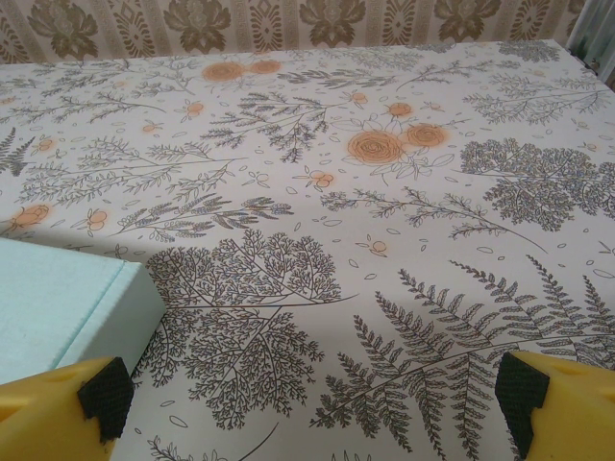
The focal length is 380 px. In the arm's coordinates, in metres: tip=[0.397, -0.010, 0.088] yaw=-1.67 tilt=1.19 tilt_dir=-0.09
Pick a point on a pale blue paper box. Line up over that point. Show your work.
Pale blue paper box: at (58, 307)
Spot straight below the gripper: (320, 448)
Offset right in the image: about -0.099 m
Offset up in the image: about 0.039 m
Image right, in the arm's axes = (cos(yaw), sin(yaw)) = (cos(-1.67), sin(-1.67)) = (-0.099, -0.995)
Image up, in the arm's axes = (-sin(yaw), cos(yaw)) = (0.995, -0.099)
Move = offset right * image right + offset up * image up = -0.099 * (-0.099, -0.995) + 0.039 * (0.995, -0.099) = (0.049, 0.095) m
New position = tip + move = (0.397, -0.010) + (0.049, 0.095) = (0.446, 0.085) m
Distance to move = sqrt(0.049^2 + 0.095^2) = 0.107 m
Lined up before the move (within 0.02 m)? 0.107 >= 0.02, so no
